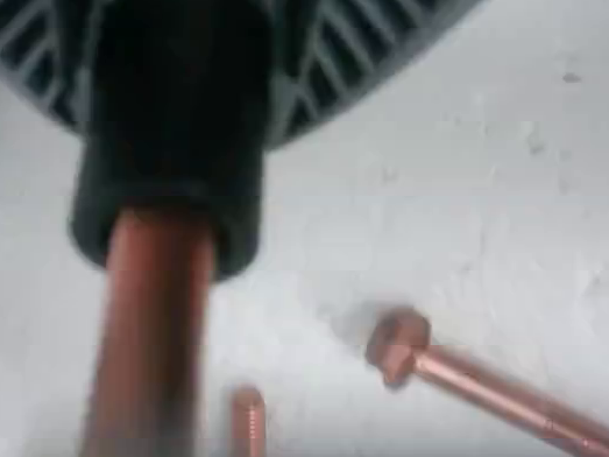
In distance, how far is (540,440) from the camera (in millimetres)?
220

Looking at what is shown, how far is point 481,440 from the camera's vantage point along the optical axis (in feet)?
0.726

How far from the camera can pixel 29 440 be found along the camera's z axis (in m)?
0.222

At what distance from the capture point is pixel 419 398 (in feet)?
0.759

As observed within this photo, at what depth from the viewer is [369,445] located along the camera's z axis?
0.222 metres

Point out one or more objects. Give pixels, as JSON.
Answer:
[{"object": "black sleeve", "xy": [174, 127]}]

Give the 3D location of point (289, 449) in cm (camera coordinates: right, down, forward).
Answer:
(-0.6, 9.1, 22.0)

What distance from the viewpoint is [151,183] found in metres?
0.089

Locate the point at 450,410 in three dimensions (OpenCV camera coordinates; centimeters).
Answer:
(6.2, 7.8, 22.8)

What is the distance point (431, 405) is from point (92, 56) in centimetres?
19.4

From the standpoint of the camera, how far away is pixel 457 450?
220mm

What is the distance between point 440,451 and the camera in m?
0.219
